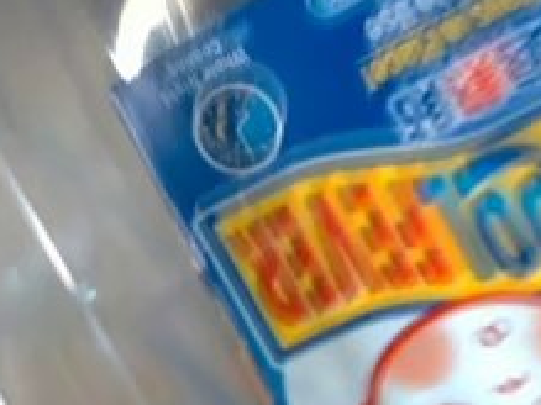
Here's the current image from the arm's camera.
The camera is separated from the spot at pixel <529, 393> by 17.7 cm.
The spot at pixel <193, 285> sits 22.9 cm from the camera.
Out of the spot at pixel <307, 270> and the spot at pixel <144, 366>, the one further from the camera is the spot at pixel <144, 366>.
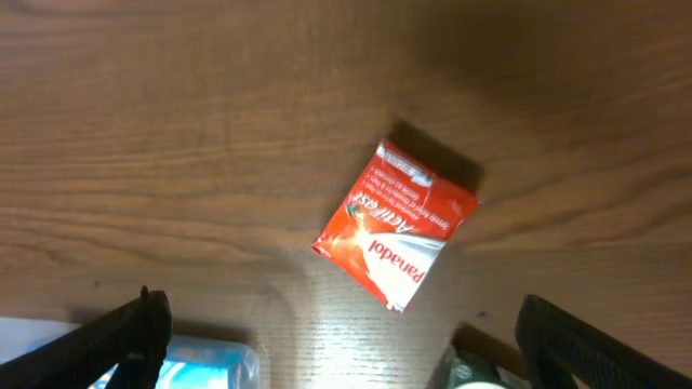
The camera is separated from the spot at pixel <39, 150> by 30.7 cm.
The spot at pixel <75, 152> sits 29.9 cm from the camera.
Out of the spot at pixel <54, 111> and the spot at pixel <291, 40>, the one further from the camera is the spot at pixel <54, 111>.
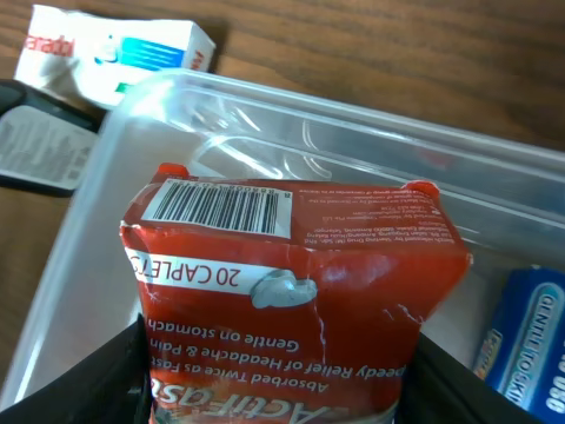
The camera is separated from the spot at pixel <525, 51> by 16.5 cm.
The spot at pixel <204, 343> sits 7.8 cm from the camera.
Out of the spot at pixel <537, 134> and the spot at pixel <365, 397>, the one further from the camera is the spot at pixel <537, 134>.
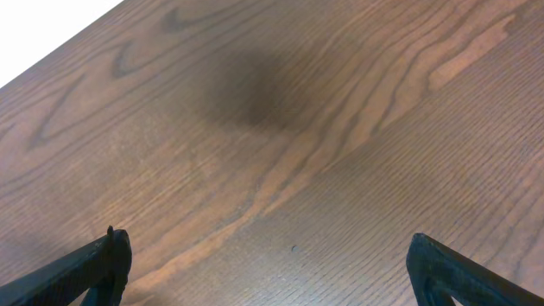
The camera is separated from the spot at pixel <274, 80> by 32.4 cm.
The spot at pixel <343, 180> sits 28.8 cm from the camera.
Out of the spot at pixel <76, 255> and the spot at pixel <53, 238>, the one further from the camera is the spot at pixel <53, 238>.
